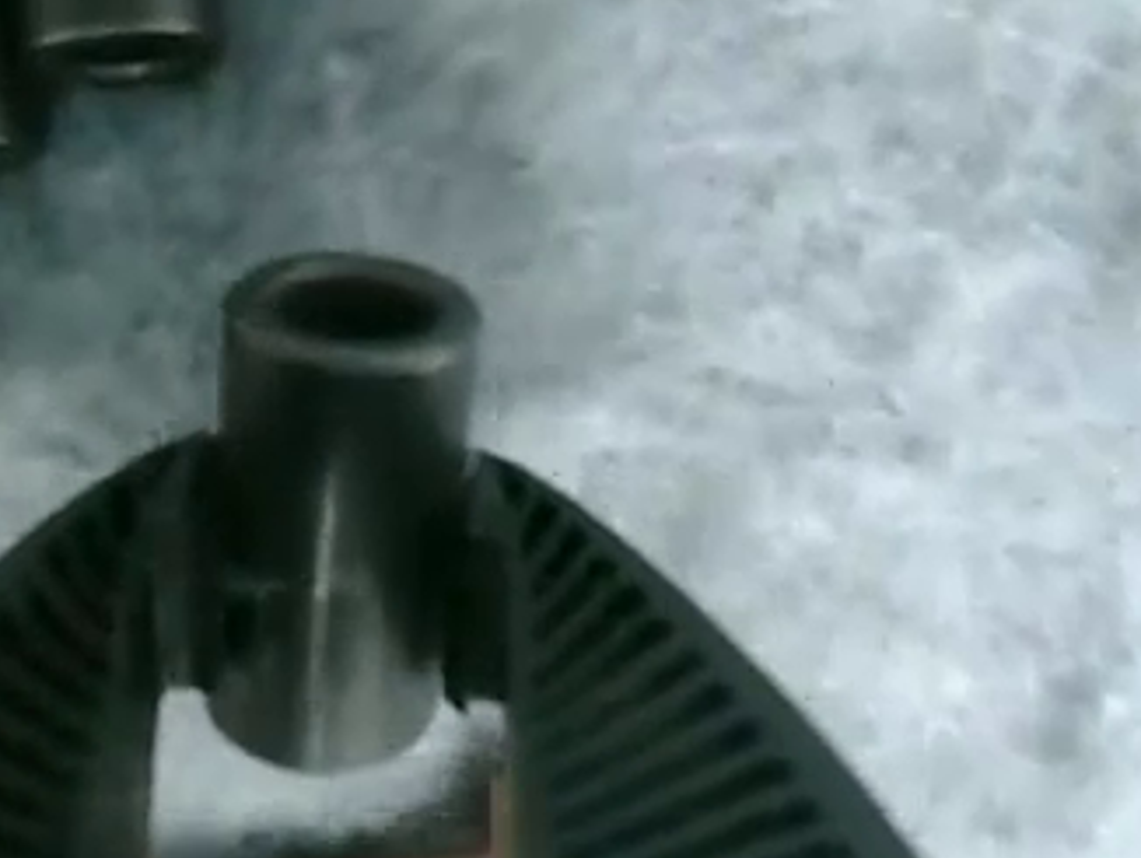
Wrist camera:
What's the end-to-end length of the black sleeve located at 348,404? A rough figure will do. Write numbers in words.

four centimetres

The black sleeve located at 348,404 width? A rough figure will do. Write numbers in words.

two centimetres

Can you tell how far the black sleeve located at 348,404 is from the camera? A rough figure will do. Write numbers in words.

eleven centimetres

